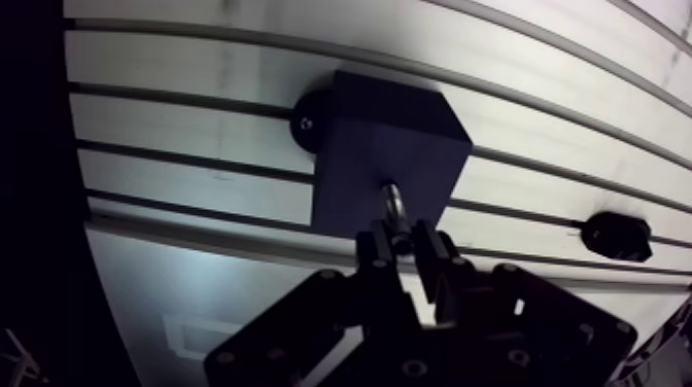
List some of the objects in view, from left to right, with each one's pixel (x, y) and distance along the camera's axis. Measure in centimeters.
- black round disc: [310, 115], 25.2 cm
- dark blue box: [378, 133], 19.5 cm

